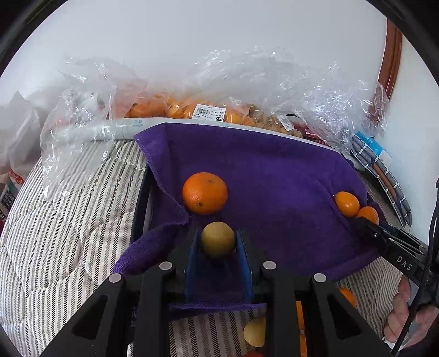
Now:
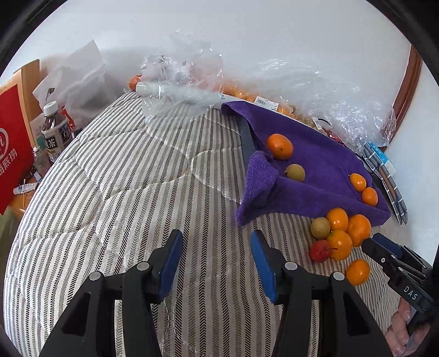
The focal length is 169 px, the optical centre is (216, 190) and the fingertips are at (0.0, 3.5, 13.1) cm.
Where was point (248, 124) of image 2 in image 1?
[150, 170]
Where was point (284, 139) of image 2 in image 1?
[209, 181]
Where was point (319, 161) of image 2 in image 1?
[285, 185]
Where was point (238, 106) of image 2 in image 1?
[148, 138]
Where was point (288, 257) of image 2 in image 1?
out of view
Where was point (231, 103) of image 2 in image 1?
[140, 134]
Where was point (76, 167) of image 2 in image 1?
[7, 258]
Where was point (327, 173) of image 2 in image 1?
[297, 203]
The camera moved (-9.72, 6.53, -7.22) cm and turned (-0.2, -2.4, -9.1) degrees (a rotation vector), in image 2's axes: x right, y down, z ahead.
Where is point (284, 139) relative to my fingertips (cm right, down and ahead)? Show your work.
In image 1: (209, 181)
Lens distortion: too large to triangulate
Estimated depth ≈ 21.9 cm
Right of the camera ≈ 9.6 cm
Down from the camera ≈ -7.3 cm
Offset = (right, down, depth) - fingertips = (9.6, -7.3, 21.9) - (0.0, 3.5, 13.1) = (9.6, -10.8, 8.8) cm
If I closed now, would that point be between the fingertips? no
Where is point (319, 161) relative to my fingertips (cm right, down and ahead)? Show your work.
In image 1: (285, 185)
Lens distortion: too large to triangulate
Estimated depth ≈ 27.8 cm
Right of the camera ≈ 19.7 cm
Down from the camera ≈ -5.7 cm
Offset = (right, down, depth) - fingertips = (19.7, -5.7, 27.8) - (0.0, 3.5, 13.1) = (19.7, -9.2, 14.7) cm
If I closed now, would that point be between the fingertips? no
